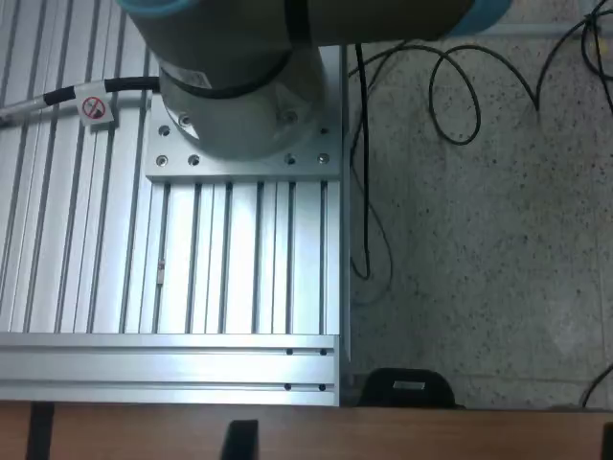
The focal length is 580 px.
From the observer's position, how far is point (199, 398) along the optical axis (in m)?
0.51

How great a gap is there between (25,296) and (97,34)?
26.8 cm

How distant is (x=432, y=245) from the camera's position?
1.32m

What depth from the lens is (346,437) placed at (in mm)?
544

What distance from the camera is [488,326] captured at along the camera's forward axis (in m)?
1.26

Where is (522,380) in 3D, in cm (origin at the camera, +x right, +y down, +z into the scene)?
(45.3, 31.1, 123.4)

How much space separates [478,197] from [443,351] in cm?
35.5

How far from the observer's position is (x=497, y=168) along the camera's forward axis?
1.35 m

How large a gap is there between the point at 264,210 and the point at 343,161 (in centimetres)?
8.5

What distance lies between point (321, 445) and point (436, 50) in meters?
1.14

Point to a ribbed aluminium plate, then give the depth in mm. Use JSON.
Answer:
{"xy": [192, 268], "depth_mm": 535}

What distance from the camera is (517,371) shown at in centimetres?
124.0

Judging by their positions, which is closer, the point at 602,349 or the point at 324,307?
the point at 324,307

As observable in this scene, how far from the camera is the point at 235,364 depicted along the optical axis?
50.5cm

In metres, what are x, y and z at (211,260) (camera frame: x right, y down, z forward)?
(-0.086, 0.026, 0.534)

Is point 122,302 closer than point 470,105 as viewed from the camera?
Yes

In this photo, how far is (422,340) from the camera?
1271 mm

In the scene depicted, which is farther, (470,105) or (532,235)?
(470,105)
